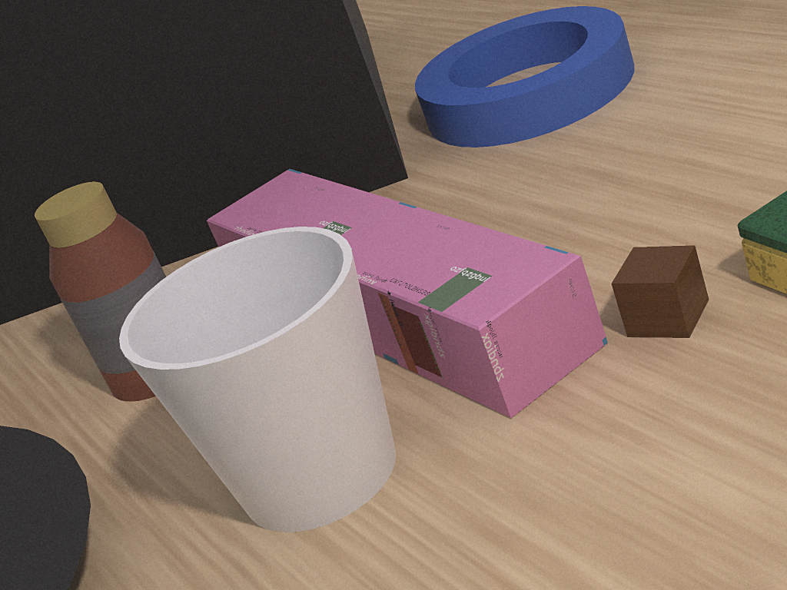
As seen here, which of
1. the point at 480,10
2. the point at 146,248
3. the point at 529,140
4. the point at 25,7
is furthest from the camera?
the point at 480,10

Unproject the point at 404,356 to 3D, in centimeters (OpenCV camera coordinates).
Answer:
(0.4, 2.4, 49.7)

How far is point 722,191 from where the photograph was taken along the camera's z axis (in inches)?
21.16

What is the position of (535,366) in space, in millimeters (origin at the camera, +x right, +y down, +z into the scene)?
(49, 25, 453)

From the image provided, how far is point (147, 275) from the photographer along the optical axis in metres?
0.54

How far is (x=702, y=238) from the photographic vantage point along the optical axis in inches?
20.15

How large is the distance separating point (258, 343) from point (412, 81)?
40.7cm

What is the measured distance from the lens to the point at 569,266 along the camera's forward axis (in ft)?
1.48

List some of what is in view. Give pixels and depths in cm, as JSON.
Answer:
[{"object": "bottle", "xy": [99, 276], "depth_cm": 52.3}, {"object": "cube", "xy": [660, 292], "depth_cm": 45.2}]

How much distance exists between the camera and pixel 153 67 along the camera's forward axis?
61.5 centimetres

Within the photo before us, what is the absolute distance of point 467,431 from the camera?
1.494 feet

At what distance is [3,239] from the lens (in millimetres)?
648

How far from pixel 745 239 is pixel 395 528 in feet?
0.53

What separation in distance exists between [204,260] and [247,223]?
11.6cm

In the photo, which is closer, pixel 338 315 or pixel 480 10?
pixel 338 315

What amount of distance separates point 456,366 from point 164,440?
0.13 metres

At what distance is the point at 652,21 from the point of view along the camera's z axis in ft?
2.37

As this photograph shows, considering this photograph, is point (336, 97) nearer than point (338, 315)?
No
